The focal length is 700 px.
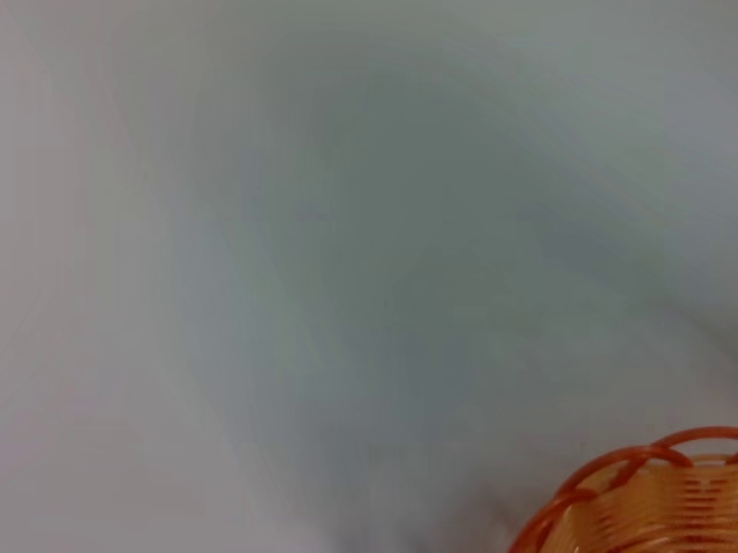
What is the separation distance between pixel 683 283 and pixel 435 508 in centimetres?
12.4

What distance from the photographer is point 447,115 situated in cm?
28.1

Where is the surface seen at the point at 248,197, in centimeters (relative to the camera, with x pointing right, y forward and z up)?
(-4.3, 26.6, 3.1)

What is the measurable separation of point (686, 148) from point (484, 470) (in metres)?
0.156

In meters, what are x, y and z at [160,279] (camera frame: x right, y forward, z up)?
(-0.072, 0.253, 0.000)

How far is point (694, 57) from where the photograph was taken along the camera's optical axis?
30.2 centimetres

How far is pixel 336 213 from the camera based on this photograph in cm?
26.4

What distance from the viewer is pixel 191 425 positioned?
236mm

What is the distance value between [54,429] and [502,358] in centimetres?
15.4

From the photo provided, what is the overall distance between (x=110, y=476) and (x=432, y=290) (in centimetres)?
12.6

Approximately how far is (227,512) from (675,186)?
20.7 cm

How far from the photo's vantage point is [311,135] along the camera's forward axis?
0.903ft

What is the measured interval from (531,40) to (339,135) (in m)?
0.093

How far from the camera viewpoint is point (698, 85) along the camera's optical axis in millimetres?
297

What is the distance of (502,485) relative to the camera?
235mm

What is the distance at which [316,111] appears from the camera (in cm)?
27.9

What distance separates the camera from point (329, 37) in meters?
0.289

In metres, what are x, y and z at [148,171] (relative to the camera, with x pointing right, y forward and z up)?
(-0.081, 0.267, 0.041)
